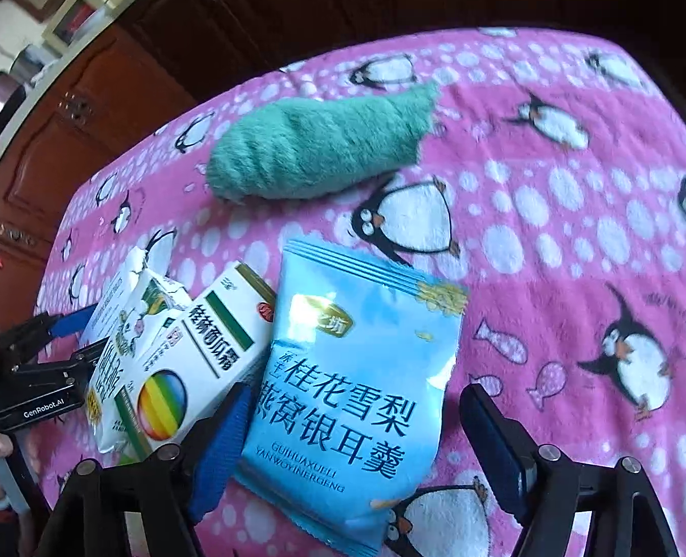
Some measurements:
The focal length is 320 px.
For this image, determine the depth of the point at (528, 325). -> 4.5 in
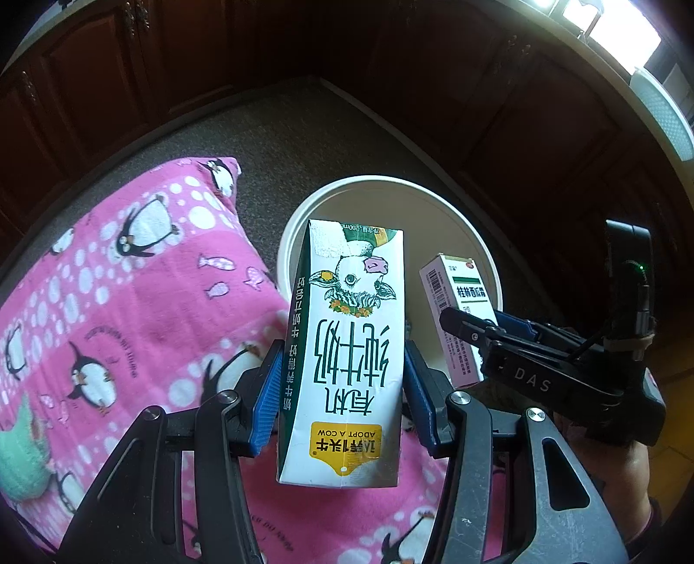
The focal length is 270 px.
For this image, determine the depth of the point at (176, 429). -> 2.4 in
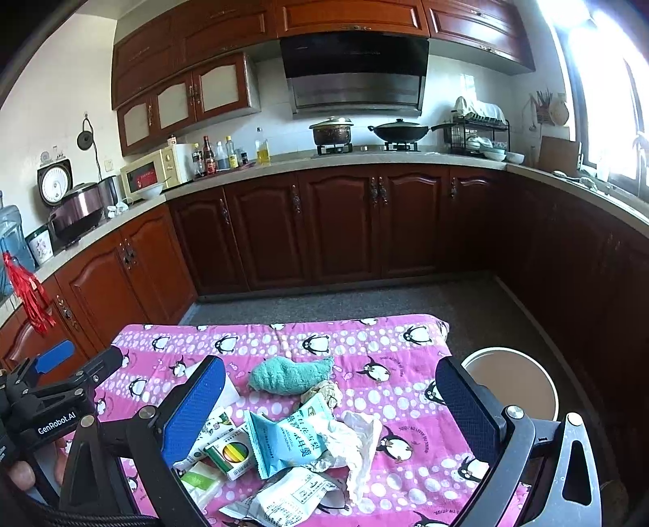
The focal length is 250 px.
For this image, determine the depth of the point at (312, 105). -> 52.5 in
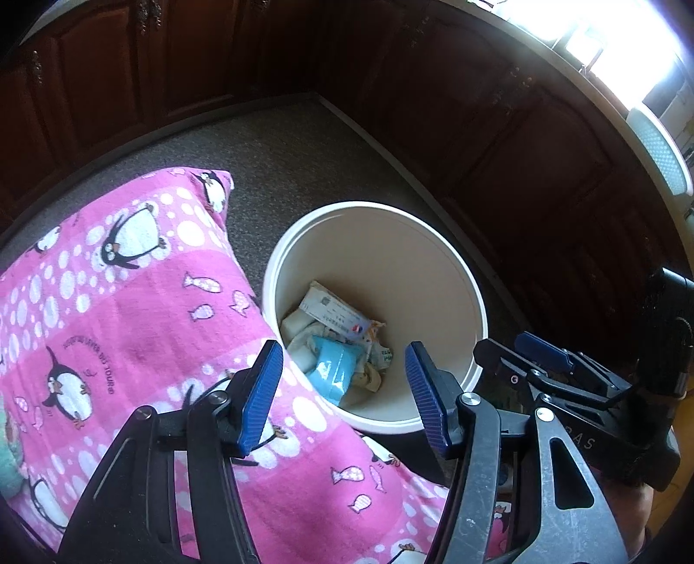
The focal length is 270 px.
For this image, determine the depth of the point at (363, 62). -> 32.9 in
